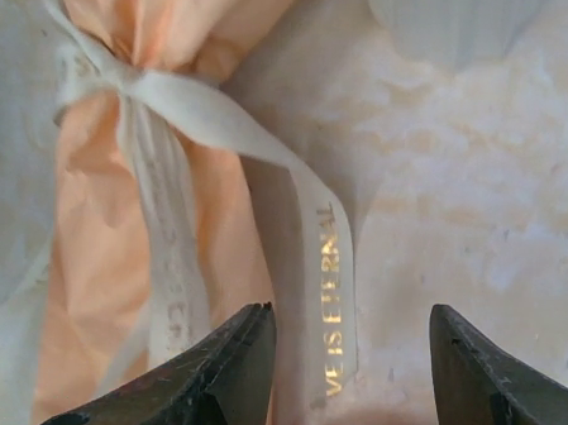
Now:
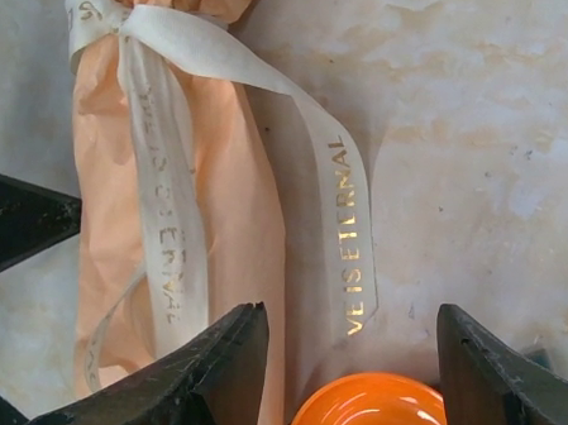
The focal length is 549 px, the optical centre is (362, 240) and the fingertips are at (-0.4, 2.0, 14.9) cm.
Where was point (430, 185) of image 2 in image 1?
[413, 255]
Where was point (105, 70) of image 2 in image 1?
[97, 126]
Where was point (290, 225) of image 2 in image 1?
[276, 290]
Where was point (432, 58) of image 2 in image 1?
[419, 136]
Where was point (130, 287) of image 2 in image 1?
[122, 357]
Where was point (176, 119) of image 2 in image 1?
[181, 188]
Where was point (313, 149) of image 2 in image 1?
[299, 213]
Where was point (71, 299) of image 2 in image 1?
[20, 353]
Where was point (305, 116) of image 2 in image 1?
[296, 181]
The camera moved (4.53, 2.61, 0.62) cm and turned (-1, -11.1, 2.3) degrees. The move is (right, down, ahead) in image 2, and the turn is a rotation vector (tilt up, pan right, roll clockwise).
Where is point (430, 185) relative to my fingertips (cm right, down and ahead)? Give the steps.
Same point in image 1: (413, 255)
Lens distortion: small
Without the rotation = (413, 255) rotated by (1, 11.1, -2.3) degrees = (524, 241)
Shift in x = 524 - 430 = 94 px
Pixels from centre = 524 - 362 = 162 px
Depth = (focal length × move right - pixels from centre × move ahead) / shift = (549 × 4.53 - 162 × 0.62) / 94 = (2486.97 - 100.44) / 94 = 2386.53 / 94 = 25.4 cm
Right of the camera = (x - centre x) × depth / focal length = (430 - 362) × 25.4 / 549 = 3.1 cm
Down from the camera = (y - centre y) × depth / focal length = (185 - 240) × 25.4 / 549 = -2.5 cm
From the fingertips = (right, down, depth) - fingertips = (3.1, -2.5, 25.4) - (-0.4, 2.0, 14.9) = (3.5, -4.5, 10.5) cm
Between the fingers? no
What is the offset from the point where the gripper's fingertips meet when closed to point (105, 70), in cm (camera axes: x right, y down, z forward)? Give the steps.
Same point in image 1: (97, 126)
Lens distortion: small
Without the rotation = (97, 126) rotated by (1, 11.1, -2.3) degrees = (214, 132)
Shift in x = 214 - 105 = 109 px
Pixels from centre = 214 - 362 = -148 px
Depth = (focal length × move right - pixels from centre × move ahead) / shift = (549 × 4.53 - (-148) × 0.62) / 109 = (2486.97 - (-91.76)) / 109 = 2578.73 / 109 = 23.7 cm
Right of the camera = (x - centre x) × depth / focal length = (105 - 362) × 23.7 / 549 = -11.1 cm
Down from the camera = (y - centre y) × depth / focal length = (70 - 240) × 23.7 / 549 = -7.3 cm
From the fingertips = (right, down, depth) - fingertips = (-11.1, -7.3, 23.7) - (-0.4, 2.0, 14.9) = (-10.7, -9.3, 8.8) cm
Between the fingers? no
